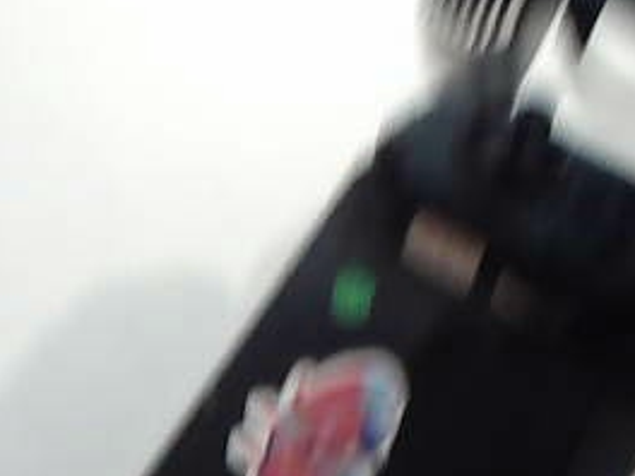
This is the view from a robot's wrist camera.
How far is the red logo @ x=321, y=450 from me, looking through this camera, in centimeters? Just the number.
25.1

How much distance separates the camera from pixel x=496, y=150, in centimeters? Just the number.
28.2

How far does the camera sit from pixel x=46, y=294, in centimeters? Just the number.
28.7

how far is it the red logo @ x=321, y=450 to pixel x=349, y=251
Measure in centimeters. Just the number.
5.4

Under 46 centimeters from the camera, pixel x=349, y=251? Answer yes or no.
yes

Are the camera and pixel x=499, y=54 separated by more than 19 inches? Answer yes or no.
no

